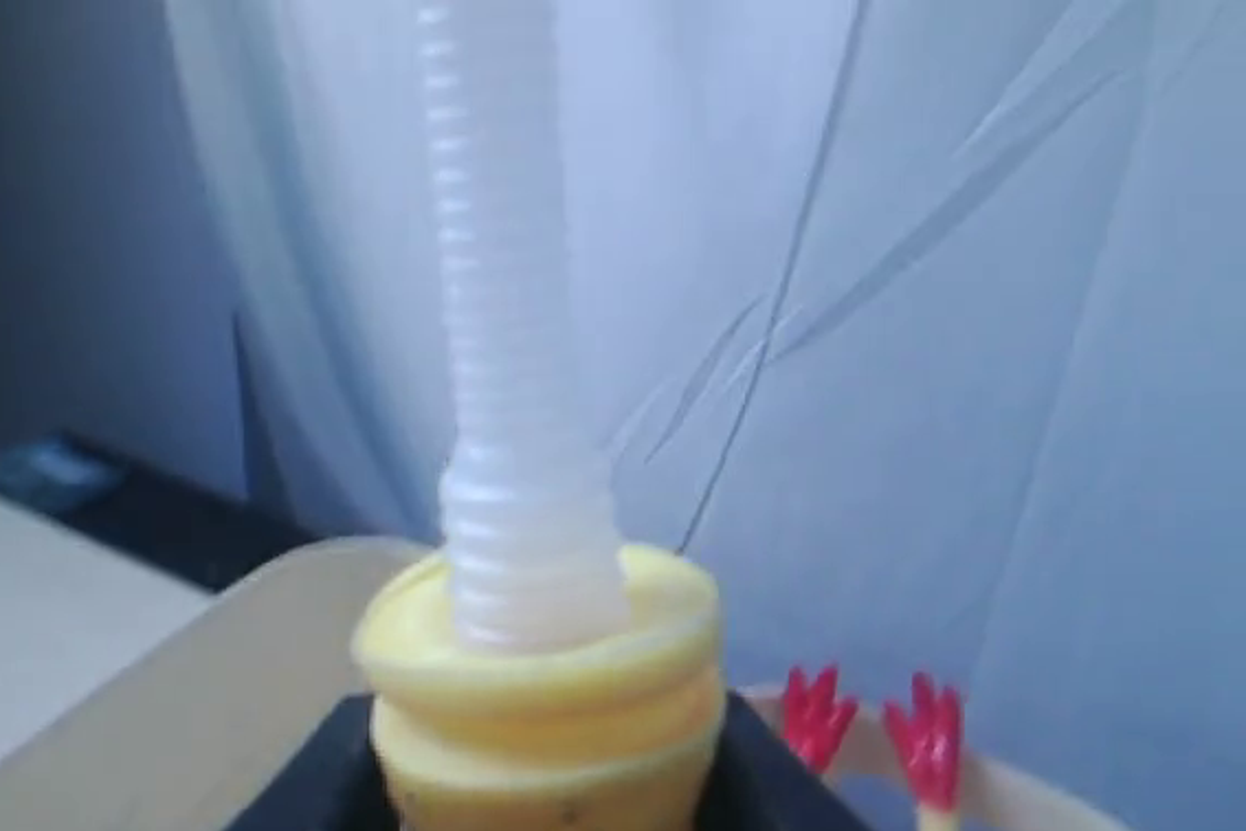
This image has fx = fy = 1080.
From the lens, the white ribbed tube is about 9 centimeters away.
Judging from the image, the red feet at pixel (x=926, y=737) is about 5 centimeters long.
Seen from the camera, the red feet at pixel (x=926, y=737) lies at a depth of 40 centimeters.
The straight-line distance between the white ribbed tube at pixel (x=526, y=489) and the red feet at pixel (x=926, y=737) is 35 centimeters.
